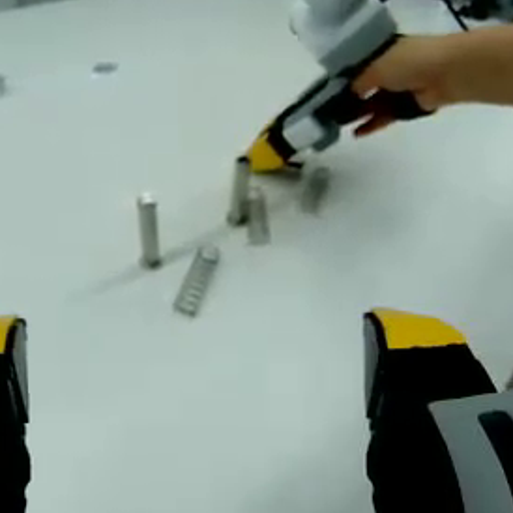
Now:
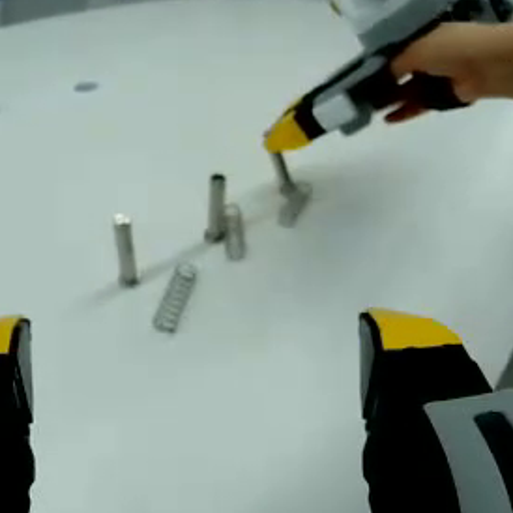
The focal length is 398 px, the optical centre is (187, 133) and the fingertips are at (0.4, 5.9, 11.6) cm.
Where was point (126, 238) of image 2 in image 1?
[150, 218]
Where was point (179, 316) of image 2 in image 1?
[201, 299]
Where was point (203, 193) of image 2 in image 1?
[227, 175]
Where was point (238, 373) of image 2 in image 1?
[258, 359]
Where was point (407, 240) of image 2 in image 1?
[424, 233]
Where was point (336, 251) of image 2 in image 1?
[356, 241]
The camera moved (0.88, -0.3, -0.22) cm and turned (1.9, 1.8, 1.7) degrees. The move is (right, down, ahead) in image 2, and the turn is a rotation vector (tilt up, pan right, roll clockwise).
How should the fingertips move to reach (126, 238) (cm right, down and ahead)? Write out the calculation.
In image 1: (150, 218)
Lens distortion: small
With the camera's turn undone = (150, 218) rotated by (-1.9, -1.8, -1.7) degrees = (140, 233)
Parallax in x = 140 − 126 = 14 px
Pixels from centre = 140 − 187 = -47 px
Depth = (focal length × move right − pixels from centre × move ahead) ÷ parallax = (398 × 0.88 − (-47) × (-0.22)) ÷ 14 = (350.24 − 10.34) ÷ 14 = 339.9 ÷ 14 = 24.3 cm
Right of the camera ≈ -3.9 cm
Down from the camera ≈ 6.7 cm
Offset = (right, down, depth) − fingertips = (-3.9, 6.7, 24.3) − (0.4, 5.9, 11.6) = (-4.3, 0.8, 12.7) cm
Between the fingers? no
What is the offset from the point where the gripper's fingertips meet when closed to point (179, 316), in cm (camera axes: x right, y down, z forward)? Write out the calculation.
In image 1: (201, 299)
Lens distortion: too large to triangulate
Depth ≈ 24.1 cm
Right of the camera ≈ -0.5 cm
Down from the camera ≈ 12.0 cm
Offset = (right, down, depth) − fingertips = (-0.5, 12.0, 24.1) − (0.4, 5.9, 11.6) = (-0.9, 6.1, 12.5) cm
Between the fingers? no
